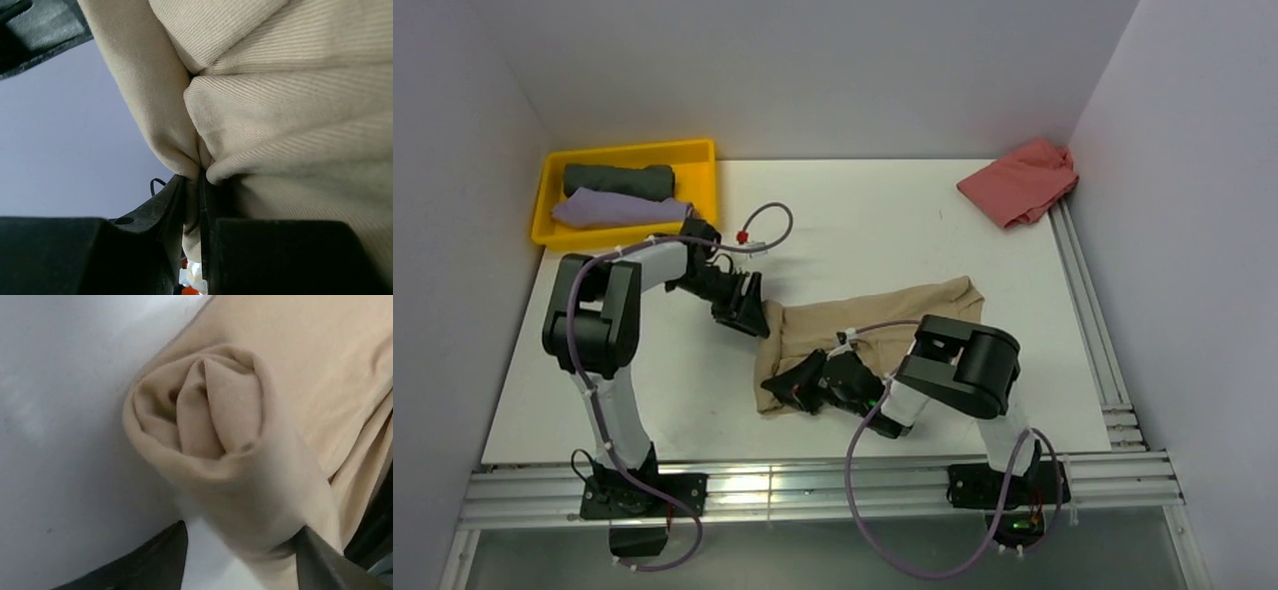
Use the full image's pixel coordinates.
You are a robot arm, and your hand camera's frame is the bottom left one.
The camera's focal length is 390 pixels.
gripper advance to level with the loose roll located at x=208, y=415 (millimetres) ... 6
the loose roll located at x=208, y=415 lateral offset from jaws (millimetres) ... left: 7
